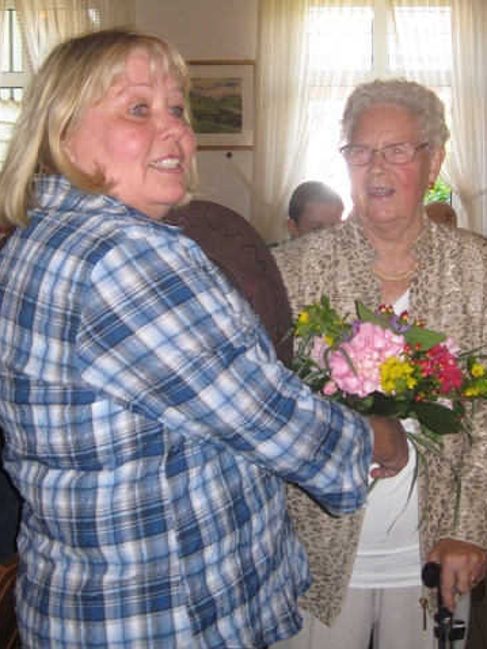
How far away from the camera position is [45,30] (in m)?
6.83

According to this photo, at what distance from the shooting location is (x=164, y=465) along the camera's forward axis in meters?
0.98

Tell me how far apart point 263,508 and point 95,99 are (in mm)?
602

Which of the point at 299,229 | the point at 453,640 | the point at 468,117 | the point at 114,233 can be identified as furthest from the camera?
the point at 468,117

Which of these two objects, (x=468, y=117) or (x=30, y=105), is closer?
(x=30, y=105)

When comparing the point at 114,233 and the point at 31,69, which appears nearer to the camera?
the point at 114,233

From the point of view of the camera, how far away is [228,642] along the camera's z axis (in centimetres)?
106

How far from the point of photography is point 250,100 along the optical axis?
6.65 m

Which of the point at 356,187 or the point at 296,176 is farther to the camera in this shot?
the point at 296,176

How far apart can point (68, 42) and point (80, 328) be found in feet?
1.43

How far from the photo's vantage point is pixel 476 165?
6.42 m

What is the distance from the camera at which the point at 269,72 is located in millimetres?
6518

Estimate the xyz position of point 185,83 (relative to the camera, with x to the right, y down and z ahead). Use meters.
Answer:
(-0.09, -0.36, 1.16)

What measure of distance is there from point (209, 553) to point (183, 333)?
0.29 m

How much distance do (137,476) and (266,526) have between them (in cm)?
23

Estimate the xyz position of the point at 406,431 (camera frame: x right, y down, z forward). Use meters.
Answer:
(0.31, 0.20, 1.51)

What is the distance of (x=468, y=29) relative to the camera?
6316mm

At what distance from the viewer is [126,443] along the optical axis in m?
0.96

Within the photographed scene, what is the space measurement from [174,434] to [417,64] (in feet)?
20.3

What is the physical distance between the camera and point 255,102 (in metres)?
6.61

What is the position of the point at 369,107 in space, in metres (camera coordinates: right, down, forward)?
(0.27, -0.47, 1.66)

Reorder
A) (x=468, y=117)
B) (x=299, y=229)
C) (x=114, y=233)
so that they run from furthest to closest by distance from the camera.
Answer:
(x=468, y=117)
(x=299, y=229)
(x=114, y=233)

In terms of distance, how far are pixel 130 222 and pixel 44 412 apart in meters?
0.25
